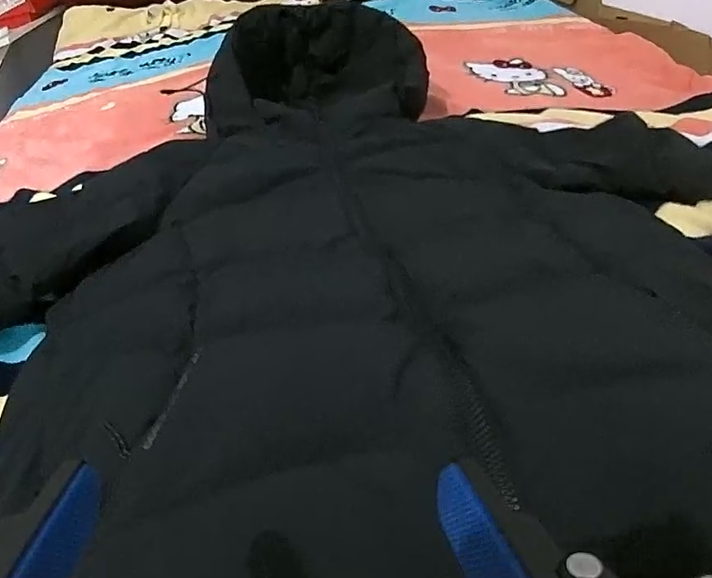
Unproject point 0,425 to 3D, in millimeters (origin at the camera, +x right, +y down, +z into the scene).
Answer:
(-217, 83, 245)

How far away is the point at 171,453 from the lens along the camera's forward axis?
7.92 inches

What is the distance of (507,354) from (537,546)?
168mm

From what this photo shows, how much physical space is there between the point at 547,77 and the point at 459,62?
172 mm

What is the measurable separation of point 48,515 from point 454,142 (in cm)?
52.0

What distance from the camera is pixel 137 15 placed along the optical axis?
1.331 metres

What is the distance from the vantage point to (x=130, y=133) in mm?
676

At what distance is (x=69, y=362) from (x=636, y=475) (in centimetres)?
31.9

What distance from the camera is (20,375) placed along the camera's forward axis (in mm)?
278

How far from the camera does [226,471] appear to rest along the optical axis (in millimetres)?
190

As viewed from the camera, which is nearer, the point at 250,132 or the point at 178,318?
the point at 178,318

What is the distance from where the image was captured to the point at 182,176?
1.529ft

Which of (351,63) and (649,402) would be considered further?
(351,63)

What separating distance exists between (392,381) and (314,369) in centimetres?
3.8

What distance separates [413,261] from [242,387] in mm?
162

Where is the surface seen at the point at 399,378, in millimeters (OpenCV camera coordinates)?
(21, 41, 229)

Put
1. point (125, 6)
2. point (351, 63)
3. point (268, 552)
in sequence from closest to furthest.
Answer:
point (268, 552) → point (351, 63) → point (125, 6)

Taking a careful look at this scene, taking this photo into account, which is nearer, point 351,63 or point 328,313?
point 328,313

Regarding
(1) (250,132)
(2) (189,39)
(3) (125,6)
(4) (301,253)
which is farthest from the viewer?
(3) (125,6)

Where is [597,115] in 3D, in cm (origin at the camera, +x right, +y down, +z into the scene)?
(34.9, -24.6, 62.5)

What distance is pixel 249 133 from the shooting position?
0.526 metres

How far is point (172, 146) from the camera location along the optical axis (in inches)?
19.73

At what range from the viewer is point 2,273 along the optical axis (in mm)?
328
